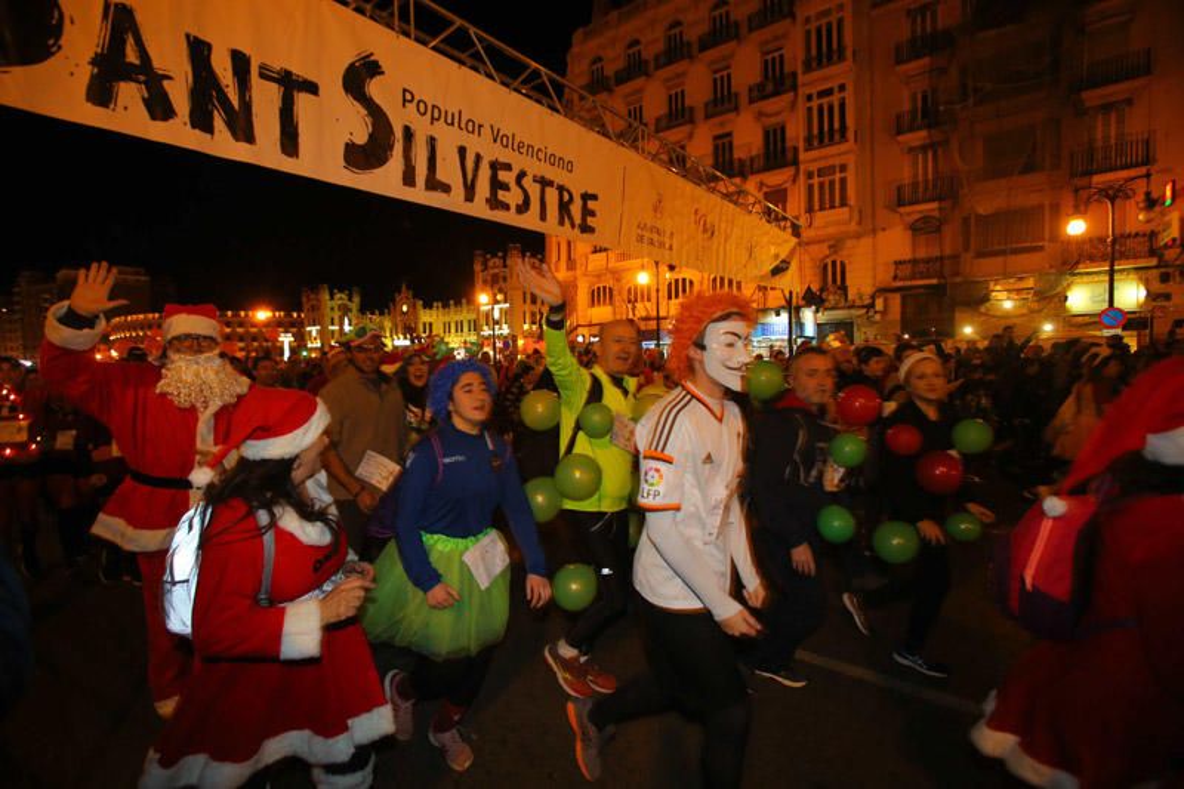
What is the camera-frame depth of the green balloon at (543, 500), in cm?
422.3
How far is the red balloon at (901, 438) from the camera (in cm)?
395.3
